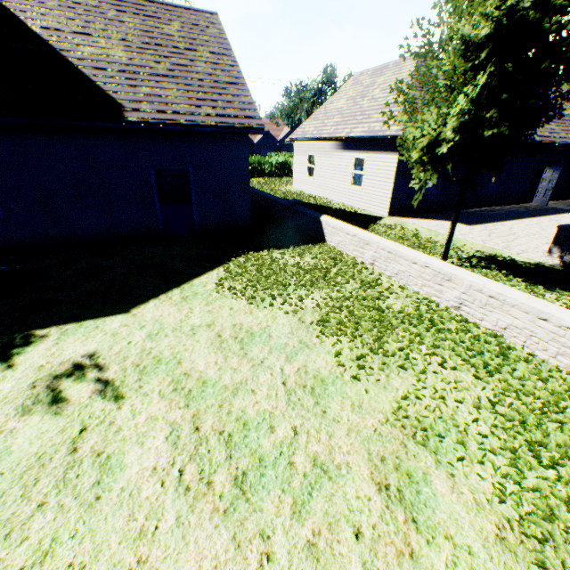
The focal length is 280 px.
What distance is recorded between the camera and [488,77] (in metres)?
5.48

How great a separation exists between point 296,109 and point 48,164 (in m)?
48.2

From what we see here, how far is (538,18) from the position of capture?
4789mm

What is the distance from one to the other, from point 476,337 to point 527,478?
242 cm

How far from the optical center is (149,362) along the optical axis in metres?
4.23

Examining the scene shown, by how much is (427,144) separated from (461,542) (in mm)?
7310

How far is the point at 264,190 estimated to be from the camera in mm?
20766

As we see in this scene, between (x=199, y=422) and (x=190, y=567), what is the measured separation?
130 centimetres

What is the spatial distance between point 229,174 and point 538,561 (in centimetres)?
1047

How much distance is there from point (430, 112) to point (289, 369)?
6.12 meters

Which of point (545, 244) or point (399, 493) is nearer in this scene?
point (399, 493)

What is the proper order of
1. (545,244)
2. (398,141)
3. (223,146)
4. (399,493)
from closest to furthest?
1. (399,493)
2. (398,141)
3. (223,146)
4. (545,244)

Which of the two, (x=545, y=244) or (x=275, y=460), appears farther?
(x=545, y=244)

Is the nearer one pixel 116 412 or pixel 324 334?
pixel 116 412

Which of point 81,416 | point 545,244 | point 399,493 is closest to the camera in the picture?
point 399,493

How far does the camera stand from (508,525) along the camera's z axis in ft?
8.12

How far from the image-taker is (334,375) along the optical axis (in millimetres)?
4070

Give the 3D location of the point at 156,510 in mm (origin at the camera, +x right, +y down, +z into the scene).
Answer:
(-1139, 1997, 2521)

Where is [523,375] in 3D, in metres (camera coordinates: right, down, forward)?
(3.43, 1.30, 4.10)

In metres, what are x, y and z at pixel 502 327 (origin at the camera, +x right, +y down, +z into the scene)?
(3.76, 0.73, 4.92)

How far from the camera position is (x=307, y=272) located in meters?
7.28

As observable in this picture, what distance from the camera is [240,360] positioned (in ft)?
14.1

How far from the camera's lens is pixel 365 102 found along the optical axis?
16.3m
